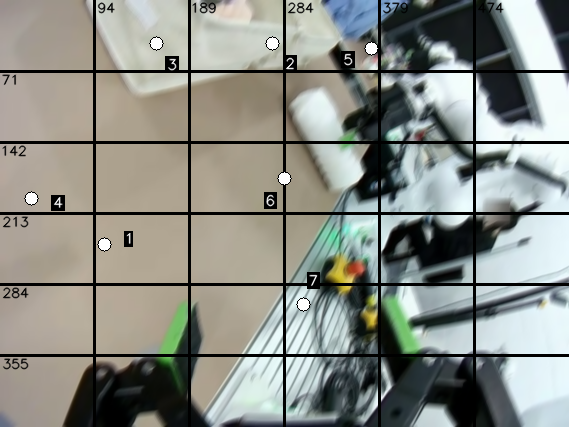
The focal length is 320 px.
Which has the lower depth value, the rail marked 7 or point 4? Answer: Point 4
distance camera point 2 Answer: 44.3 cm
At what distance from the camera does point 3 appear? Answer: 29.3 cm
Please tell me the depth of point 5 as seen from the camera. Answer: 254.1 cm
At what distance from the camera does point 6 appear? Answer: 54.8 cm
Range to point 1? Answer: 26.2 cm
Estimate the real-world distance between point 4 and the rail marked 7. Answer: 63.1 cm
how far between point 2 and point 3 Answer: 20.7 cm
